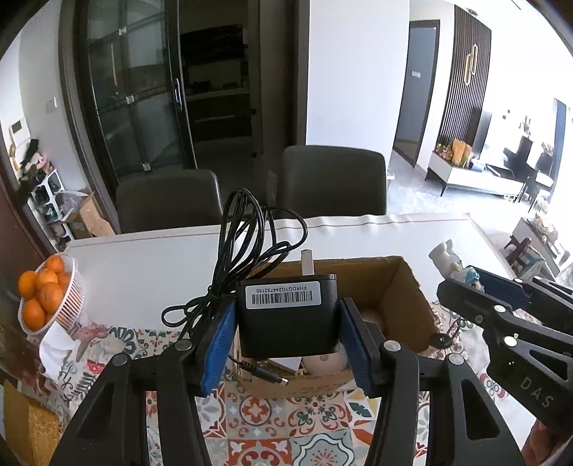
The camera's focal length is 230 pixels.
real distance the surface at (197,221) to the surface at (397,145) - 355 cm
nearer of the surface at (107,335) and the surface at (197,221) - The surface at (107,335)
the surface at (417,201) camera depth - 204 cm
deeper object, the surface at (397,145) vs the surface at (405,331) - The surface at (397,145)
